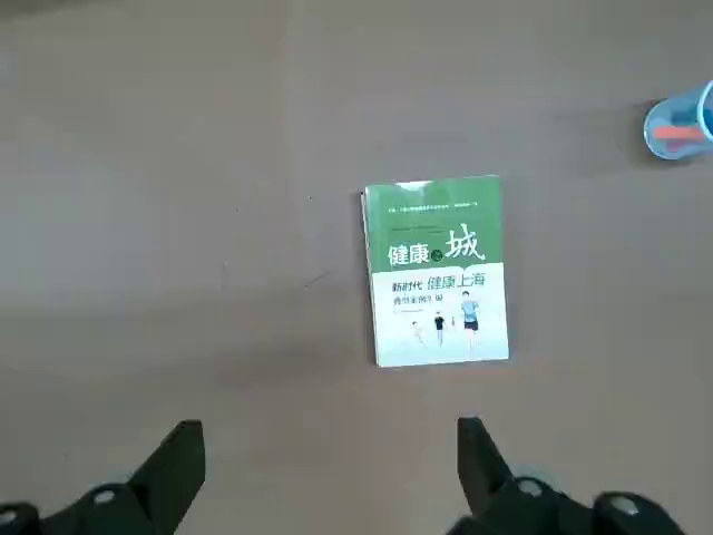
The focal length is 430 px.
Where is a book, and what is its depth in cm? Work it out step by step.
Location: (435, 231)
Edge pixels: (430, 181), (442, 362)
Span in the image = √((442 - 430)² + (362 - 181)²) = 181 px
Real span ≈ 23.8 cm
Depth = focal length · real span / span in the image = 430 · 23.8 / 181 = 56.5 cm
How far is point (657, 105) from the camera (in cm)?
58.0
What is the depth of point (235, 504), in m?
0.63
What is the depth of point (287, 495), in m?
0.63
